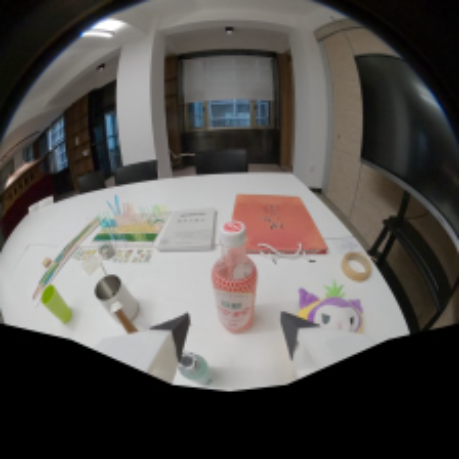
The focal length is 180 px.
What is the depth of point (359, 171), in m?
1.638
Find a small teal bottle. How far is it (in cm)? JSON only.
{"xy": [193, 365], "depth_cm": 15.6}
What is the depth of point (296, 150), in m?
3.040
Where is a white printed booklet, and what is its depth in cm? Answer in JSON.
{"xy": [189, 228], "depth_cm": 58.6}
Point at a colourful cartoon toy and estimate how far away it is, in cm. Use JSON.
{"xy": [332, 308], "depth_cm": 24.0}
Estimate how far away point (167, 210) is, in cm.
74.3
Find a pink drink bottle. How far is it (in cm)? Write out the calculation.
Pixel: (232, 279)
Endpoints: (212, 277), (257, 277)
Apparent size = 257 - 212 = 45 px
Real size ≈ 5.9 cm
Depth = focal length * real size / apparent size = 180 * 5.9 / 45 = 23.6 cm
